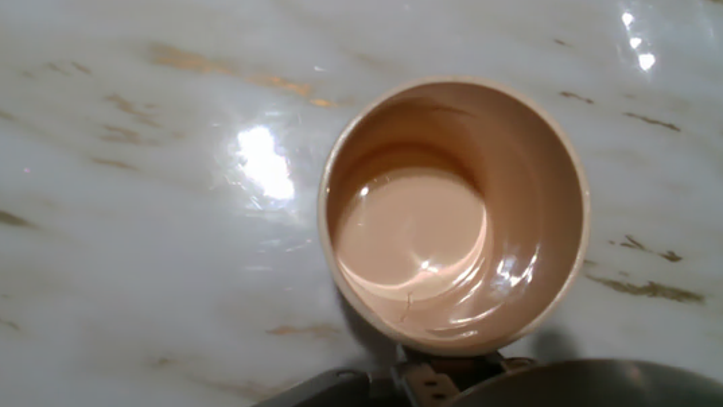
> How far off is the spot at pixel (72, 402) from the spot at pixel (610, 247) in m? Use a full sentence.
The Euclidean distance from the spot at pixel (610, 247) to the spot at pixel (72, 402) measures 0.346 m.
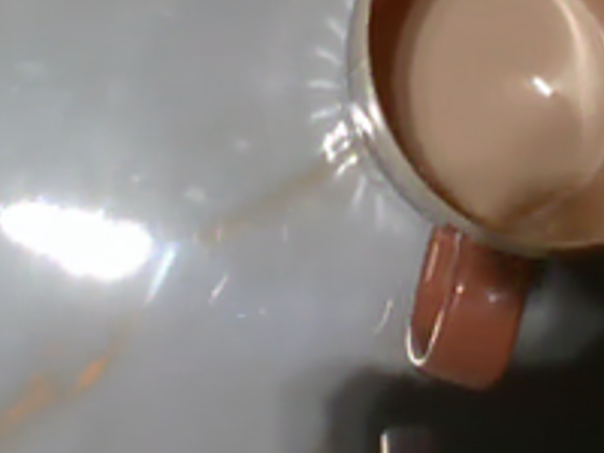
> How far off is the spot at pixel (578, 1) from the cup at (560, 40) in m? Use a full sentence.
The Euclidean distance from the cup at (560, 40) to the spot at pixel (578, 1) measures 0.012 m.
